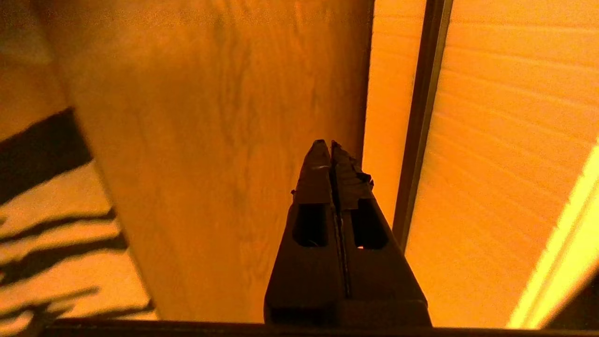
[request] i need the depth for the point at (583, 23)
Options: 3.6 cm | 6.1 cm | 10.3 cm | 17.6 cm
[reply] 17.6 cm
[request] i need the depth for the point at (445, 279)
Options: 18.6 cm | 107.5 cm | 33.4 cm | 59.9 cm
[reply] 33.4 cm
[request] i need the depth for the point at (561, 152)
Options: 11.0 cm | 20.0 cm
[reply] 20.0 cm
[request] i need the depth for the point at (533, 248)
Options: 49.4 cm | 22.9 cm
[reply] 22.9 cm
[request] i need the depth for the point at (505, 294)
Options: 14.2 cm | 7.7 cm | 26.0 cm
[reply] 26.0 cm
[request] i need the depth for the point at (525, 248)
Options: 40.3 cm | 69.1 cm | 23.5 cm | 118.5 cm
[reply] 23.5 cm
